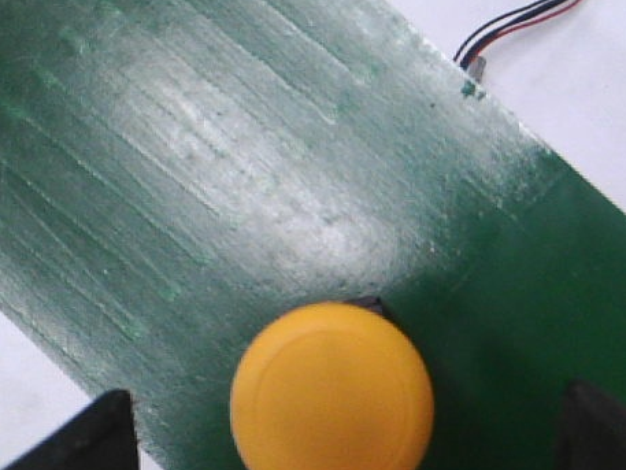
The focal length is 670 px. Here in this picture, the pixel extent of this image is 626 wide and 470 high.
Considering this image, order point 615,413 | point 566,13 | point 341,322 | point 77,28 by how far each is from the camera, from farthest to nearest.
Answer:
point 566,13
point 77,28
point 341,322
point 615,413

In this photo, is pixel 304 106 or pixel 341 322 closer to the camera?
pixel 341 322

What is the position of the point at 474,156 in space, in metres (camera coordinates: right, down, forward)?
(0.048, -0.023, 0.199)

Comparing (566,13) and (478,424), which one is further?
(566,13)

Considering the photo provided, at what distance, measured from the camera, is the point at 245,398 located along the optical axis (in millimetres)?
122

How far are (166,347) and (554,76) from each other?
0.181 meters

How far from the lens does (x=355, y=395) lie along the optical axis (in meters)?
0.119

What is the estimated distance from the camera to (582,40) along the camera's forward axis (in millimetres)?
268

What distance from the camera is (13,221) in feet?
0.676

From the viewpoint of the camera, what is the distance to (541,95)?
0.265 meters

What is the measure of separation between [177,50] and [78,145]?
41mm

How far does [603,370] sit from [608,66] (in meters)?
0.134

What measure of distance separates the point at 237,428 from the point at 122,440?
0.92 inches

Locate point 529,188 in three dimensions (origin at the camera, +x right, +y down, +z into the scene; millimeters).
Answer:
(64, -14, 197)

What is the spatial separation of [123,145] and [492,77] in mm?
145

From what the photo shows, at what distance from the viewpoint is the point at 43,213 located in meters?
0.206

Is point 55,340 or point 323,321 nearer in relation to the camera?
point 323,321

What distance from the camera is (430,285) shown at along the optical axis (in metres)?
0.197

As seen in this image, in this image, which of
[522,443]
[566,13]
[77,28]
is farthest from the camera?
[566,13]

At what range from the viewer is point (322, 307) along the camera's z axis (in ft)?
0.414

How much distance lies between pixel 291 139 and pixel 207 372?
0.240 feet

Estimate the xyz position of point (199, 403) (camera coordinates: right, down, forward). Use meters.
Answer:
(-0.033, 0.049, 0.199)

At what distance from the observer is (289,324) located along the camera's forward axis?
12.5 cm
